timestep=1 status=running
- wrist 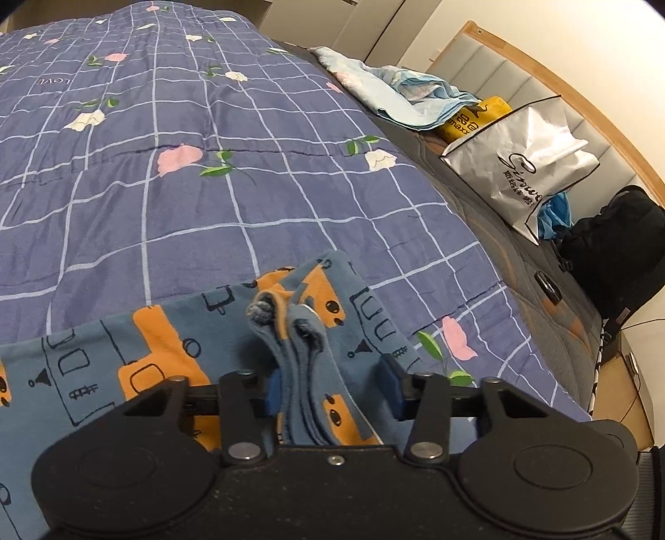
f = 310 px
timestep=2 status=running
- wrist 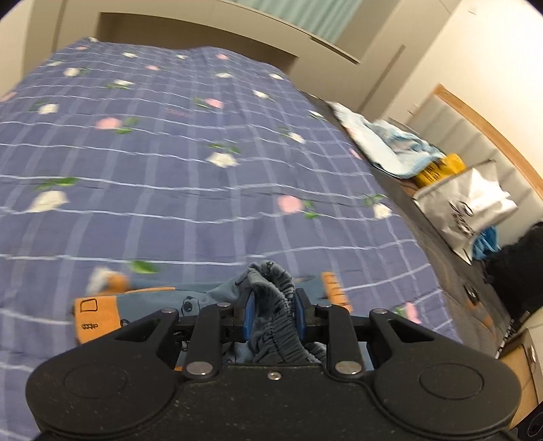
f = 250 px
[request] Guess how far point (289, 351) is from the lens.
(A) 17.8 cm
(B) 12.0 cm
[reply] B
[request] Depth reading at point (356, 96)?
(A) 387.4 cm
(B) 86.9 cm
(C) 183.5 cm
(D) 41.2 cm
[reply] C
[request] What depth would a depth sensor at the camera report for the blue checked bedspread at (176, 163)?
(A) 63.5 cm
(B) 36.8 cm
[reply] B
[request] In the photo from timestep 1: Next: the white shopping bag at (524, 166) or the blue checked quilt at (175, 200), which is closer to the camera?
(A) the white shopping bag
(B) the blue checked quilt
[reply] B
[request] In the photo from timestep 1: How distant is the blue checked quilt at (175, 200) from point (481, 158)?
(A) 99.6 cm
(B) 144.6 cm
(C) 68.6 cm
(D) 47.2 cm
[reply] C
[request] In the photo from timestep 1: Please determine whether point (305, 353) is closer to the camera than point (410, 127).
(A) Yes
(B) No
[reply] A
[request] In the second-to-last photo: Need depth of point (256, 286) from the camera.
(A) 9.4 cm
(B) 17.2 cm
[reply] B
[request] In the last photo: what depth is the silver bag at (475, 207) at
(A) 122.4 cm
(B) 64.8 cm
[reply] B
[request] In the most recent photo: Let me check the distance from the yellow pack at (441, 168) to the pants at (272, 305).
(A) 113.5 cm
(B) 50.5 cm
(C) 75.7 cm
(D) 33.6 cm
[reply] A
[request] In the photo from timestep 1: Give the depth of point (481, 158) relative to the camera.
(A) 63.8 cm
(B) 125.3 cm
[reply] A
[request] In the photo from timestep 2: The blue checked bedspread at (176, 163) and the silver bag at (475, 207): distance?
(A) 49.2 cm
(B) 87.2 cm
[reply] B
